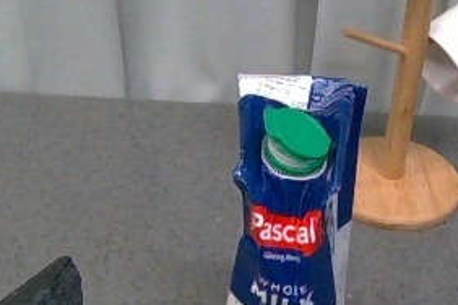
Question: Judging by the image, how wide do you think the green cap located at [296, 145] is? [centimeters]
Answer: 3.1 cm wide.

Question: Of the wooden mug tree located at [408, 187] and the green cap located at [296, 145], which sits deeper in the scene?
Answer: The more distant is the wooden mug tree.

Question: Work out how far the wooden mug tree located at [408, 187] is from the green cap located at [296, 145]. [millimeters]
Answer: 310 mm

